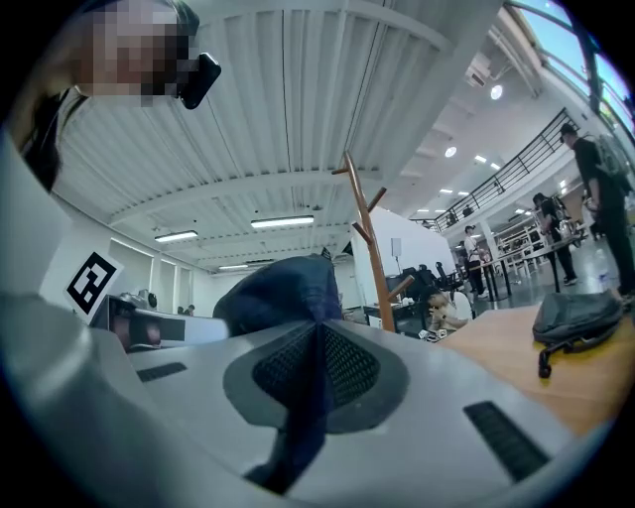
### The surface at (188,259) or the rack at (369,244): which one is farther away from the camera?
The surface at (188,259) lies farther out.

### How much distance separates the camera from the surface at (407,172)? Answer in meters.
5.601 m.

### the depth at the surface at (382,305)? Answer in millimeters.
Its depth is about 393 mm.

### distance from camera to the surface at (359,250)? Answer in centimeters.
That's 366.9 cm.

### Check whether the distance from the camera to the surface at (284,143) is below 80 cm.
no

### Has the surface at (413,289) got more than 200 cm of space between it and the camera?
yes

